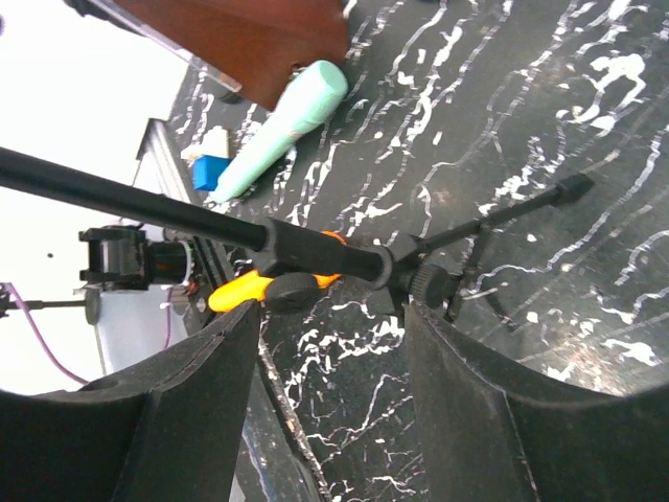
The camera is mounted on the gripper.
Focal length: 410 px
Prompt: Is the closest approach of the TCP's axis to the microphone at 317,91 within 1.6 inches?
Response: No.

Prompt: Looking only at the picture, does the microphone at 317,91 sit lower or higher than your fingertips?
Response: Higher.

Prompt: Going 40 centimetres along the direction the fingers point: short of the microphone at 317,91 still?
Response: No.

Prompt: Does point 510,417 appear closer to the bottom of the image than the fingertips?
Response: Yes.

